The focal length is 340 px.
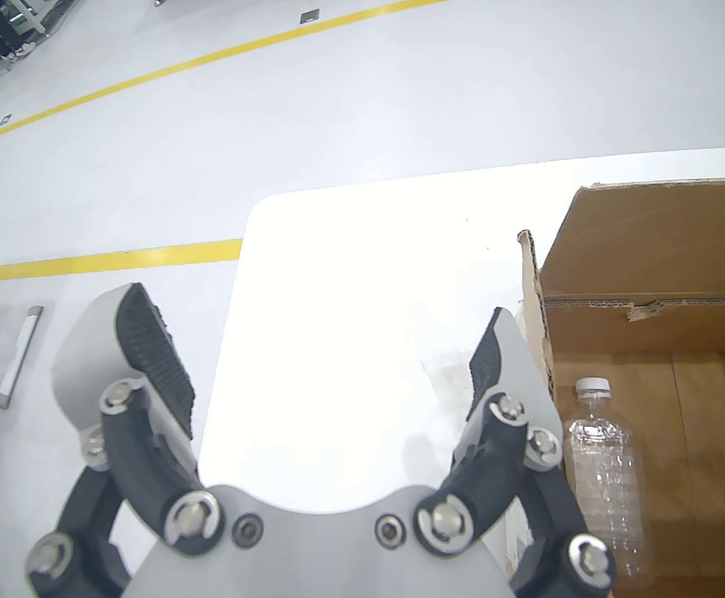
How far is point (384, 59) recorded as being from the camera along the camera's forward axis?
1618 mm

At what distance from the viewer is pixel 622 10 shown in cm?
150.3

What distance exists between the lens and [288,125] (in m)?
1.552

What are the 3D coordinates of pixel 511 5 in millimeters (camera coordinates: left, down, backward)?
(-745, -1447, -1627)

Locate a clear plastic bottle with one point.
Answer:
(603, 476)

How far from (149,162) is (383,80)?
4.210 feet

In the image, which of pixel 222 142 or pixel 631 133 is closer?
pixel 631 133

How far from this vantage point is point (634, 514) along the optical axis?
0.307 m

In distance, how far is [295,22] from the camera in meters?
1.905

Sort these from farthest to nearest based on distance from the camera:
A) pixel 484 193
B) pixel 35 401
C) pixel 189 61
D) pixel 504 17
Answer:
pixel 189 61 > pixel 504 17 > pixel 35 401 > pixel 484 193

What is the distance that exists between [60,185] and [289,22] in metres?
1.705

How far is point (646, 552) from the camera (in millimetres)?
295

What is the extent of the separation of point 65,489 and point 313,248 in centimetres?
134.7

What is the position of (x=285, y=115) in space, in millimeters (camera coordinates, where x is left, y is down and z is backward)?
(375, -902, -1589)

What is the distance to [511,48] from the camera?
4.934 ft

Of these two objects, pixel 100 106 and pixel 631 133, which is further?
pixel 100 106

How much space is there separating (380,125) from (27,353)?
1.888 metres

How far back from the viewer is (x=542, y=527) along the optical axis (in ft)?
0.267
